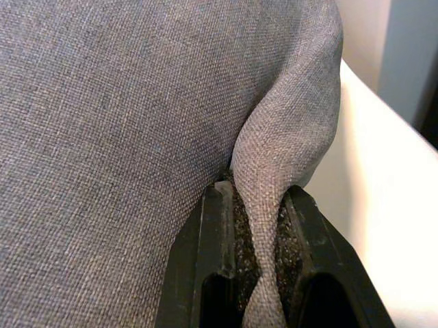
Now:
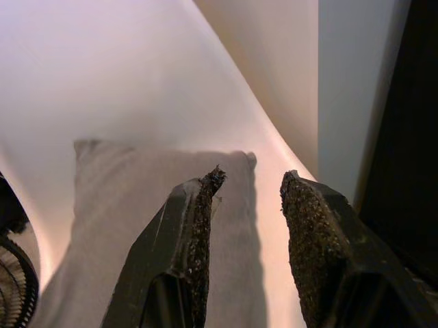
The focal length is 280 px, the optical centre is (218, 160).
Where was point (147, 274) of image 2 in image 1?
on the gripper
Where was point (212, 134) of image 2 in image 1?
hidden
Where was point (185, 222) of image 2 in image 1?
on the gripper
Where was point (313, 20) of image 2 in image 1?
out of view
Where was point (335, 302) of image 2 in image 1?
on the gripper
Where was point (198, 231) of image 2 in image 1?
on the gripper
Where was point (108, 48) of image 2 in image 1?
out of view
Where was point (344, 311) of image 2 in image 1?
on the gripper
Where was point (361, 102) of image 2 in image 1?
out of view
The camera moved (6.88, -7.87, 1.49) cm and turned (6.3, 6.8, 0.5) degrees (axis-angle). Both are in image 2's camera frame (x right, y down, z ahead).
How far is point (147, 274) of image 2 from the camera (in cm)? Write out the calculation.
In image 1: it moves with the camera, so can't triangulate
Depth by eye ~ 6.2 cm
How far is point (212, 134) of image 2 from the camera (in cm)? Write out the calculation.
In image 1: hidden, so can't triangulate
Depth by eye ~ 43.4 cm
